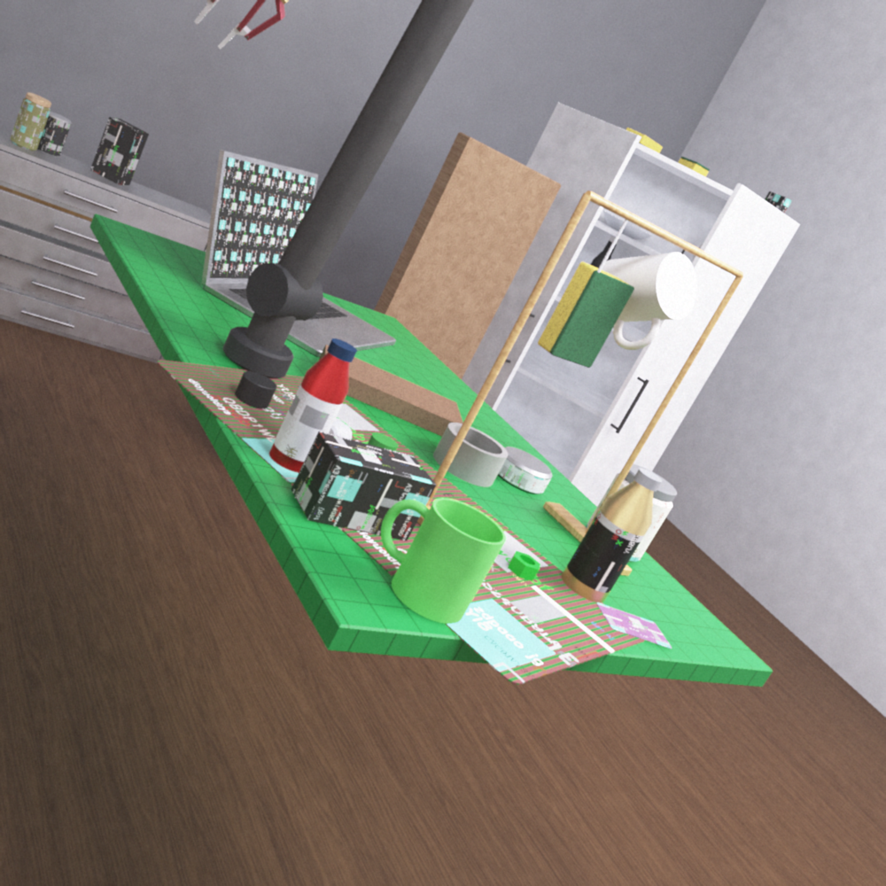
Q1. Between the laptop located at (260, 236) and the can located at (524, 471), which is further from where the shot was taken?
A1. The laptop lies farther out.

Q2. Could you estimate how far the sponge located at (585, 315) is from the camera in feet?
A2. The sponge located at (585, 315) sits about 3.6 ft away.

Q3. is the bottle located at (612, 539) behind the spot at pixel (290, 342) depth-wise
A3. No

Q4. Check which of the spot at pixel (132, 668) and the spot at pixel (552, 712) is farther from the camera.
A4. the spot at pixel (552, 712)

